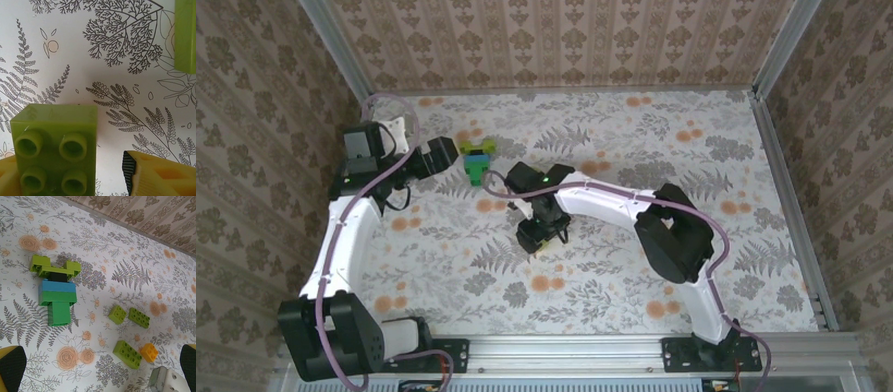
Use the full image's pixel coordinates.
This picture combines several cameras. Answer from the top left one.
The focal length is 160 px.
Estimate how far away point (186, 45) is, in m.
0.080
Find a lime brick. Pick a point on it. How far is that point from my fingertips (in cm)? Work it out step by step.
Where the fingertips would meet: pixel (79, 158), depth ≈ 9.3 cm
Lime brick: pixel (54, 135), depth ≈ 6.2 cm
Ahead = object depth − fingertip depth = 6.2 − 9.3 = -3.1 cm
Right of the fingertips ≈ -1.0 cm
Down from the fingertips ≈ -2.1 cm
Total distance = √(ahead² + right² + down²) = √((-3.1)² + (-1.0)² + (-2.1)²) = 3.9 cm
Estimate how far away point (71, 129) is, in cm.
6.1
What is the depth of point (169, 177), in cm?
7.2
